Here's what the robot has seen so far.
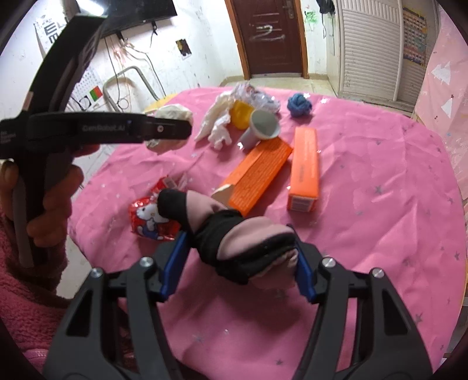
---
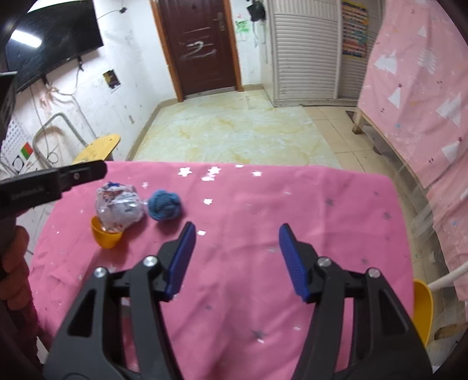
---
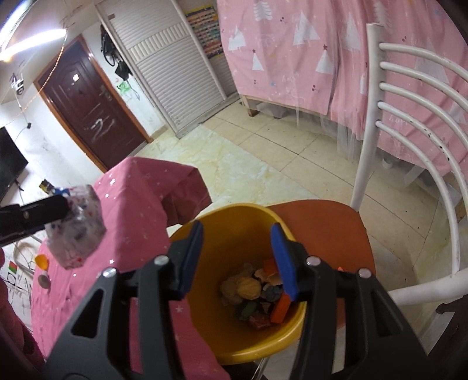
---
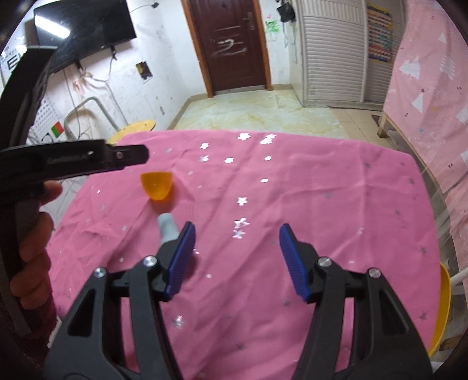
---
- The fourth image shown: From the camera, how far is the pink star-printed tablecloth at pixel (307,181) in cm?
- 19.0 cm
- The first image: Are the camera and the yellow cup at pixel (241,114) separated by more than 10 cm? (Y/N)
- Y
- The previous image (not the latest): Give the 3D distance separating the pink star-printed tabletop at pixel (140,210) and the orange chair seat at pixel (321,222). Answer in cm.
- 39.5 cm
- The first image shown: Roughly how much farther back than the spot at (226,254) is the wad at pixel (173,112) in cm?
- 7.4 cm
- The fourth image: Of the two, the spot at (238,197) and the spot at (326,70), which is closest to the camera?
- the spot at (238,197)
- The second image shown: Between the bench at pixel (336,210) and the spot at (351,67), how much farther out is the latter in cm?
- 122.2 cm
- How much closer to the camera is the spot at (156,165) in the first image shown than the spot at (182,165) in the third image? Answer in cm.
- 16.2 cm
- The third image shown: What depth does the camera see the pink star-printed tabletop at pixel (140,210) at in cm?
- 23.7 cm
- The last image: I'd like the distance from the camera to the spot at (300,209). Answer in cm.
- 17.0 cm
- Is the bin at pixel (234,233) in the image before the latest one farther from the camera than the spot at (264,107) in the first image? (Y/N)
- Y
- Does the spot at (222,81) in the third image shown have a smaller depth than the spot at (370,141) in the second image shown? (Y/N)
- N
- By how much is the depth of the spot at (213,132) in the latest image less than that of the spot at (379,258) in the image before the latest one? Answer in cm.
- 30.5 cm
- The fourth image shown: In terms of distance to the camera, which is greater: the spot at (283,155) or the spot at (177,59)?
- the spot at (177,59)
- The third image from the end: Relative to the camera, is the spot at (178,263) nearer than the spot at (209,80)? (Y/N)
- Y
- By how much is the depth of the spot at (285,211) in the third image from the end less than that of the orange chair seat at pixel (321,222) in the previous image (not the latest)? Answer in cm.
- 23.0 cm
